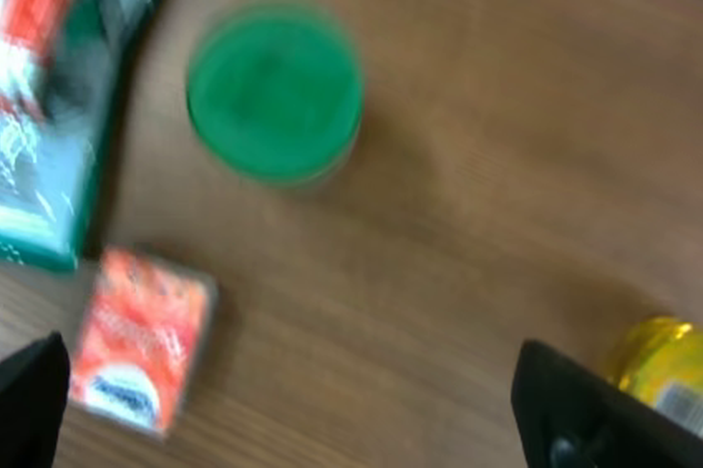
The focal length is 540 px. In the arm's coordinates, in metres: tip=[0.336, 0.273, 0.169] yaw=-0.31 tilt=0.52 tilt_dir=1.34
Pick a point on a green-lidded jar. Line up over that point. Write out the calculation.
Green-lidded jar: pixel (274, 90)
Spot straight below the gripper: (307, 268)
Gap right in the picture ≈ -0.010 m
Gap up in the picture ≈ 0.071 m
Picture right, in the arm's axes = (cos(yaw), sin(yaw)) = (cos(-0.31), sin(-0.31)) = (0.952, -0.305)
Picture up, in the arm's axes = (-sin(yaw), cos(yaw)) = (0.305, 0.952)
Move = gap right × picture right + gap up × picture up = -0.010 × (0.952, -0.305) + 0.071 × (0.305, 0.952) = (0.012, 0.071) m
Target = tip + move = (0.336, 0.273) + (0.012, 0.071) = (0.348, 0.344) m
Length of the move = √(0.012² + 0.071²) = 0.072 m
Lined up already (within 0.02 m)? 0.072 ≥ 0.02, so no
